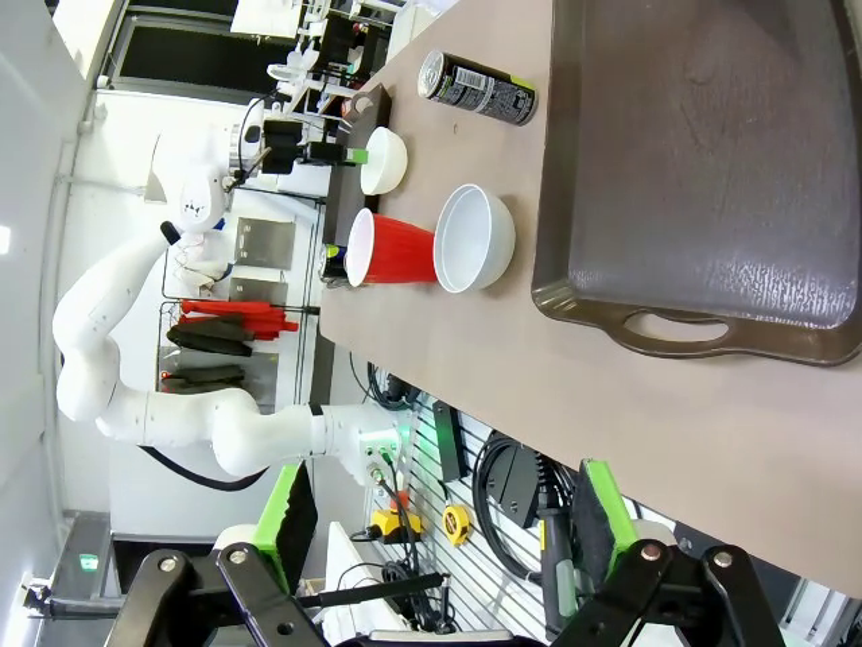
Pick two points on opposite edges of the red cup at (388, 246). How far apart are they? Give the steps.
Physical size ≈ 7.8 cm
Endpoints: (387, 217), (391, 282)
Apparent size = √((391 − 387)² + (282 − 217)²) = 65 px
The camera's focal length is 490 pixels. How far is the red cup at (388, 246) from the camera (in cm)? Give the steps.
Depth = focal length × physical size ÷ apparent size = 490 × 7.8 ÷ 65 = 58.8 cm
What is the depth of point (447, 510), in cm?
81.3
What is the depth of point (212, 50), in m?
3.649
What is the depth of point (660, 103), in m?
0.318
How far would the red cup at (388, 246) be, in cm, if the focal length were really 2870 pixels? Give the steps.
Depth = focal length × physical size ÷ apparent size = 2870 × 7.8 ÷ 65 = 344.4 cm
